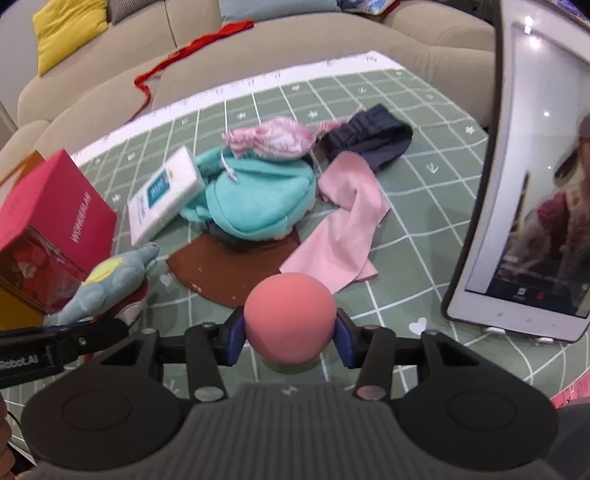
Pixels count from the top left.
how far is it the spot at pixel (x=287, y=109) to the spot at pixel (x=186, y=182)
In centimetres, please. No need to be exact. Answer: Around 20 centimetres.
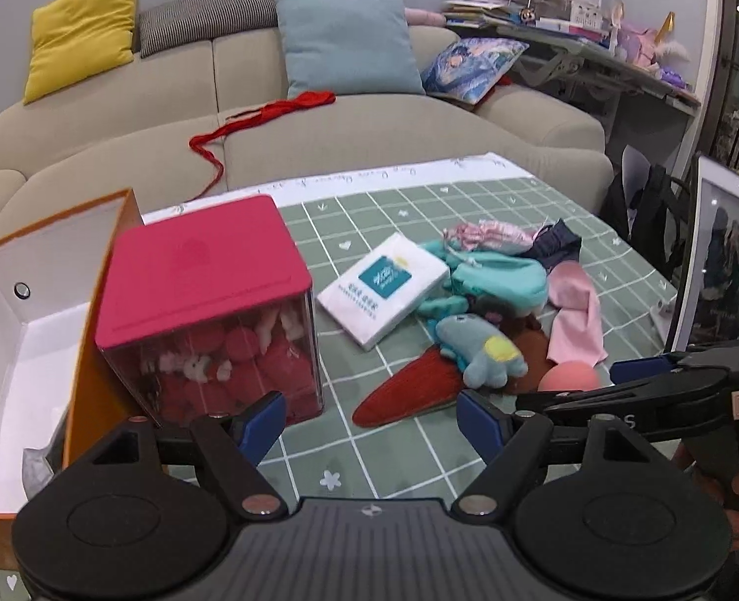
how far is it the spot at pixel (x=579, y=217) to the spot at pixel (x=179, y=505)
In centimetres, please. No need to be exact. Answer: Around 59 centimetres.
